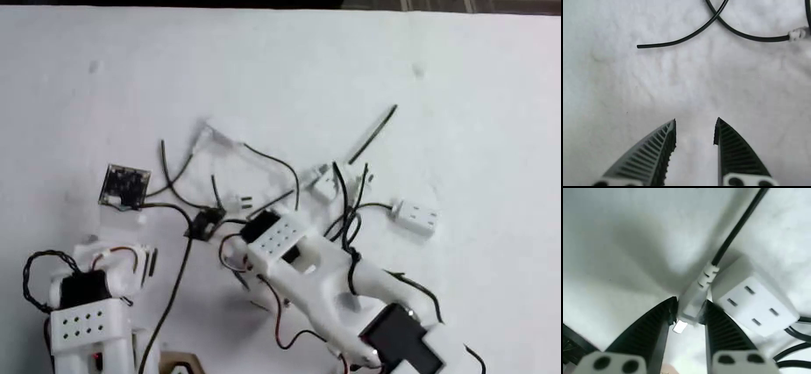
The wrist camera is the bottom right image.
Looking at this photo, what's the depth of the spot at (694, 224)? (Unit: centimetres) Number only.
9.8
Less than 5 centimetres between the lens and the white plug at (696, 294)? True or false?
false
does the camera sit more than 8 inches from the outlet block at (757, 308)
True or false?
false
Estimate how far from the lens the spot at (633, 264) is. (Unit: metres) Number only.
0.114
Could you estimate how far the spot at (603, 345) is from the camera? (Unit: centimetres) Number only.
16.5
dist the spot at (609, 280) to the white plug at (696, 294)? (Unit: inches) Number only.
2.4
